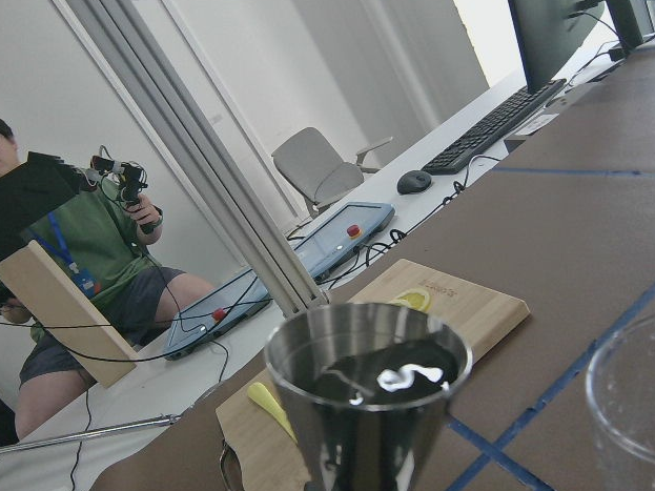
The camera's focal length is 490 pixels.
spatial distance the surface at [573, 426] to the surface at [16, 457]: 1.287 m
dist the surface at [252, 370] to the surface at [82, 227]: 1.140 m
depth at the surface at [540, 233]: 0.605 m
